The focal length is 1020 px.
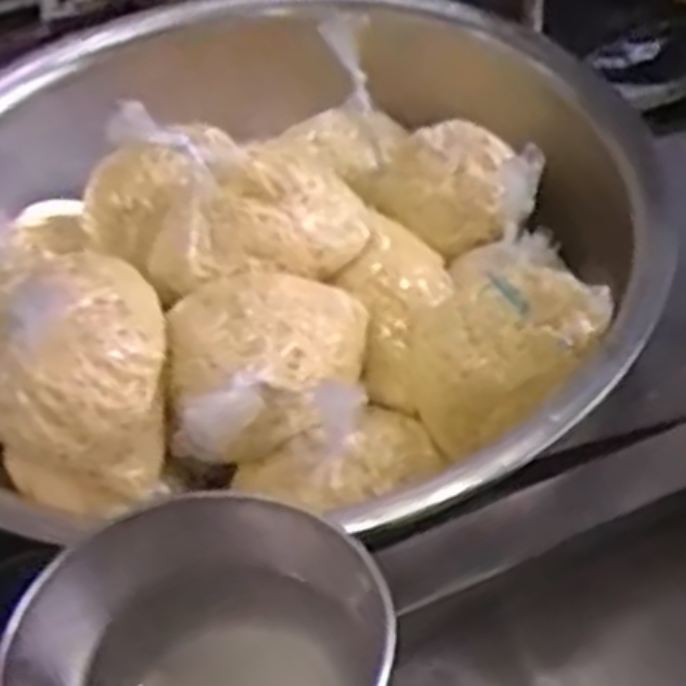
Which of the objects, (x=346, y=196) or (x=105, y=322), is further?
(x=346, y=196)

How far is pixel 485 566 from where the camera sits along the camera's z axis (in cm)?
67.4

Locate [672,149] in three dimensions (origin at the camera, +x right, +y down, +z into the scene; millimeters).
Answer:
(340, -199, 1047)

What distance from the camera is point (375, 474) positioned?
0.76 m

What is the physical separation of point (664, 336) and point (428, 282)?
8.42 inches

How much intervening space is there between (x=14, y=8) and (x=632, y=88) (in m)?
1.64

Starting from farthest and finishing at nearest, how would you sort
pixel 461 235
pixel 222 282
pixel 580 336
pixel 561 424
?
1. pixel 461 235
2. pixel 222 282
3. pixel 580 336
4. pixel 561 424

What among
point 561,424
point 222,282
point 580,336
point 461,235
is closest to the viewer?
point 561,424

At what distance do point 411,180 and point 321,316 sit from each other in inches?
7.68

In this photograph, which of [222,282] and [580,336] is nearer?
[580,336]

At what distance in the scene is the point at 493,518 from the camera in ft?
2.28

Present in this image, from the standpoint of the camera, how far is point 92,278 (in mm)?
781

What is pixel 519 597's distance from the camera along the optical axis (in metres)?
0.71

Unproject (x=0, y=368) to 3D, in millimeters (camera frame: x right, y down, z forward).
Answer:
(-229, 20, 723)

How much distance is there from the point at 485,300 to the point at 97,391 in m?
0.28

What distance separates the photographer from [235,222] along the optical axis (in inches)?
32.96

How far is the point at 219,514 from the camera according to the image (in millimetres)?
576

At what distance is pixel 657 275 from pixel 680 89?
0.42m

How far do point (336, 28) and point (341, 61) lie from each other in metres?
0.04

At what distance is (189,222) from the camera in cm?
84.4

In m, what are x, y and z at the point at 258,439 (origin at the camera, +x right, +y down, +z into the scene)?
(-0.062, 0.073, 0.770)

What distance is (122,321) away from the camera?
753mm
